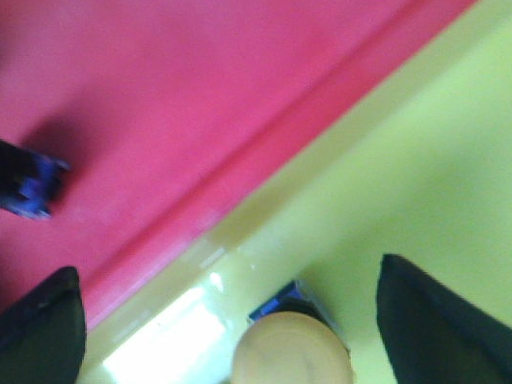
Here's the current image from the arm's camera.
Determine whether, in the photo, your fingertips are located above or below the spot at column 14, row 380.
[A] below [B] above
[B] above
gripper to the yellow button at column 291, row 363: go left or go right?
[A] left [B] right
[B] right
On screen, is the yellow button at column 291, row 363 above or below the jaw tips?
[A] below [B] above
[A] below
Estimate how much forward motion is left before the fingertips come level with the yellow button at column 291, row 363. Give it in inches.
0.9 in.
